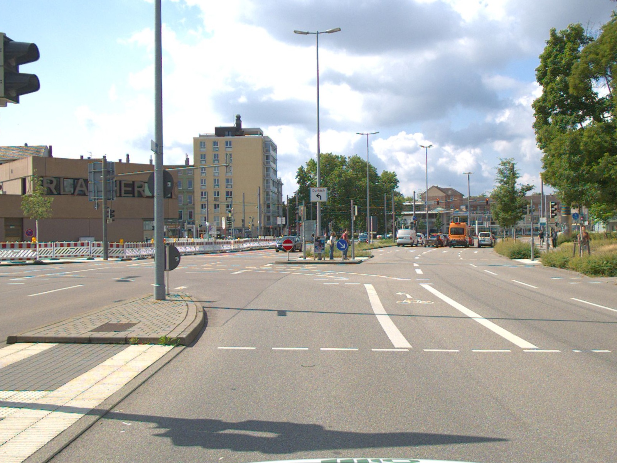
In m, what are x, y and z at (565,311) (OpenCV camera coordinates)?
(5.40, 1.60, 12.86)

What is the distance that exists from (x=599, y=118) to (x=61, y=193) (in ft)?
136

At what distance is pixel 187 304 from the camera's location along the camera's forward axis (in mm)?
12897

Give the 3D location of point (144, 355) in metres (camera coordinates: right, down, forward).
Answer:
(-2.07, 1.50, 8.00)

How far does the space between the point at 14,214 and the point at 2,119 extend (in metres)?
47.9

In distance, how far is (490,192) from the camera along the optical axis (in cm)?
4483

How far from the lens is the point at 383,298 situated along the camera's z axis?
607 inches

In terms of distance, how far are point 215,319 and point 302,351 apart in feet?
12.2

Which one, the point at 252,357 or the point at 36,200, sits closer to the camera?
the point at 252,357

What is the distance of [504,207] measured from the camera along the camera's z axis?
45.0 meters

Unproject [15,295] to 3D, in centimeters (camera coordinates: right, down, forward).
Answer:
(-717, 149, 1562)

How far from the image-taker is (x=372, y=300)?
15.0 m

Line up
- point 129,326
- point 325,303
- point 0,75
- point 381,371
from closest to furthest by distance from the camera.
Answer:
point 0,75
point 381,371
point 129,326
point 325,303

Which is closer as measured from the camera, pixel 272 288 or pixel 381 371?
pixel 381 371

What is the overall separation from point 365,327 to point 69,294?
908 centimetres

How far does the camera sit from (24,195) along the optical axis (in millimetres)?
43069

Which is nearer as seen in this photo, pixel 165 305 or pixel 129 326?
pixel 129 326

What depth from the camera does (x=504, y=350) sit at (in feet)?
28.0

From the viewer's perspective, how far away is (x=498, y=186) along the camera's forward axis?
45008 millimetres

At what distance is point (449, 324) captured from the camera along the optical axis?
10972mm

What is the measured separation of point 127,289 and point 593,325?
12123 mm

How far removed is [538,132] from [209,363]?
42.1 metres

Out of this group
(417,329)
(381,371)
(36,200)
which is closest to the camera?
(381,371)
